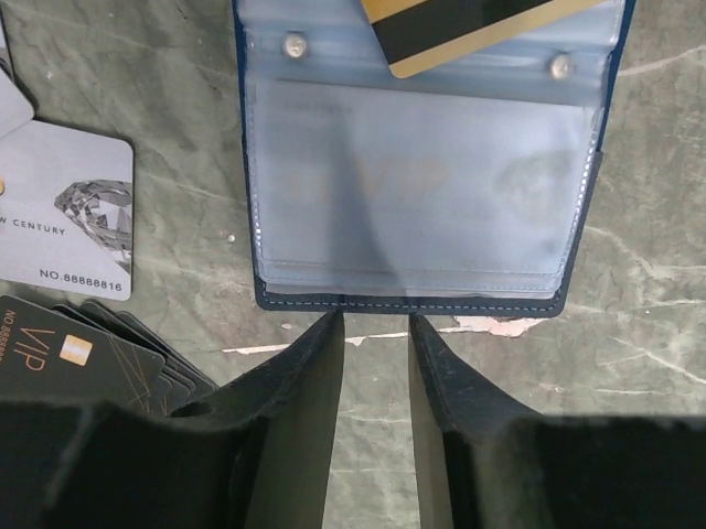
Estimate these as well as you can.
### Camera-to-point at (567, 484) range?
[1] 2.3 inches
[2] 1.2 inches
[2]

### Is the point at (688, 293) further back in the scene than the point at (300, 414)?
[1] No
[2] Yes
[2]

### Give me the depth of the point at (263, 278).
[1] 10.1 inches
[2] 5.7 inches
[2]

